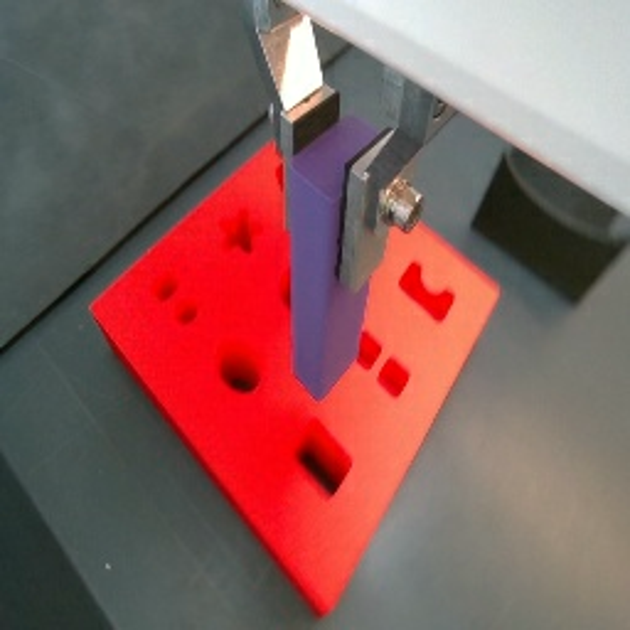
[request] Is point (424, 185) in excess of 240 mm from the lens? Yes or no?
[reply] yes
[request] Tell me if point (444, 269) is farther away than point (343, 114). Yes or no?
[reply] no
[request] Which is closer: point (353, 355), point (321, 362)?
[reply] I'd say point (321, 362).
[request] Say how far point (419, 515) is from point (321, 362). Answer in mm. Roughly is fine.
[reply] It's about 169 mm.
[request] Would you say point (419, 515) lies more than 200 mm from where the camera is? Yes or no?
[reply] yes
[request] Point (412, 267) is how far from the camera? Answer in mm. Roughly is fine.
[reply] It's about 327 mm away.
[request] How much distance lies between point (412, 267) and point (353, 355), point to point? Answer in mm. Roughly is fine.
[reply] Roughly 147 mm in a straight line.
